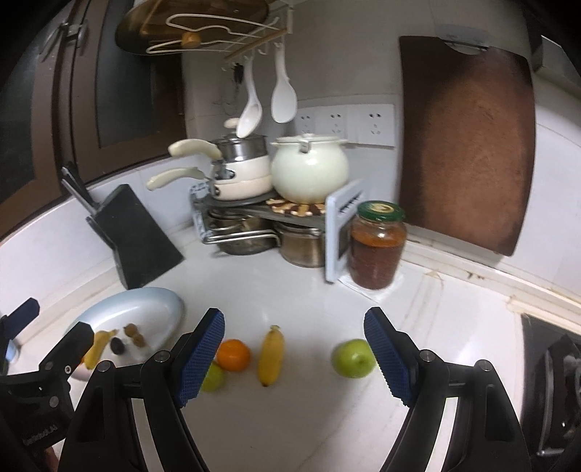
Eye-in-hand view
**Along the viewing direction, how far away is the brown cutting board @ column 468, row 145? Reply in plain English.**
10.3 in or so.

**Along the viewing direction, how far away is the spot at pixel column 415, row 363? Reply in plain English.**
2.6 in or so.

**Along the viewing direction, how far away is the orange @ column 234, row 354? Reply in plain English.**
10.1 in or so.

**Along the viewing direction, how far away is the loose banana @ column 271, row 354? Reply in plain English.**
10.4 in or so.

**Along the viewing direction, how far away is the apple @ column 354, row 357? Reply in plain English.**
9.1 in or so.

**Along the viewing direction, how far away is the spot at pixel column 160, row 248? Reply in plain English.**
17.8 in or so.

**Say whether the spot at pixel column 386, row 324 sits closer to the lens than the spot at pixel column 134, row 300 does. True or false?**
true

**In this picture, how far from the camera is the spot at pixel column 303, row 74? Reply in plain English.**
Depth: 16.5 in.

